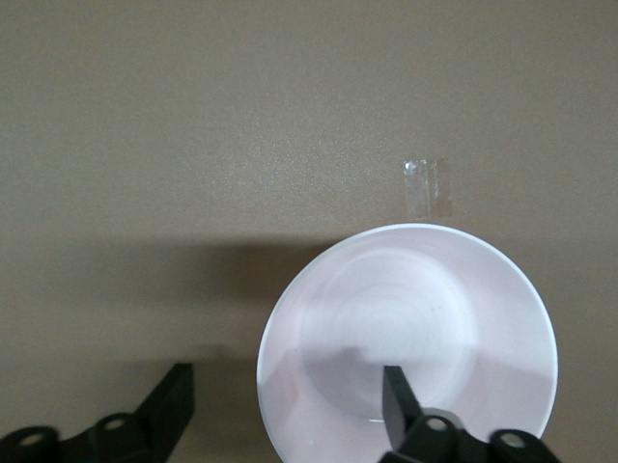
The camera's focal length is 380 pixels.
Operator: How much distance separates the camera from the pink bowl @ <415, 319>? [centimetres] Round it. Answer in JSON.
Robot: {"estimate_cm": 18}
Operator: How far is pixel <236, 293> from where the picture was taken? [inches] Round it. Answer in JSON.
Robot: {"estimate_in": 7}
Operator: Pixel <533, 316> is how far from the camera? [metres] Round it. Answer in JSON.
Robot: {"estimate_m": 0.15}
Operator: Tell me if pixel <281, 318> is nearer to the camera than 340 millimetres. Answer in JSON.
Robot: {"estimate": true}
